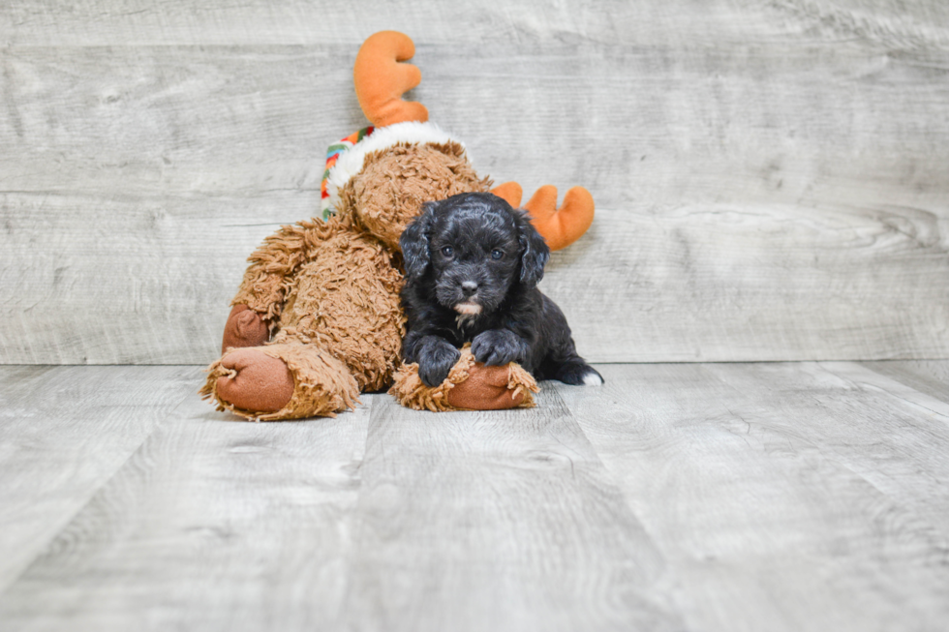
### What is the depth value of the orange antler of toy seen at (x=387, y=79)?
117.5 cm

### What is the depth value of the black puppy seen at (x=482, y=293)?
102.2 cm

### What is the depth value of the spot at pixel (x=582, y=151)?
128.4 cm

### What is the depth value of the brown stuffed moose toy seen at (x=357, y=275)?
111.8 cm

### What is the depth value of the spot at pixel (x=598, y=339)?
131.6 cm

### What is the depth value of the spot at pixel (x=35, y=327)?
126.1 cm

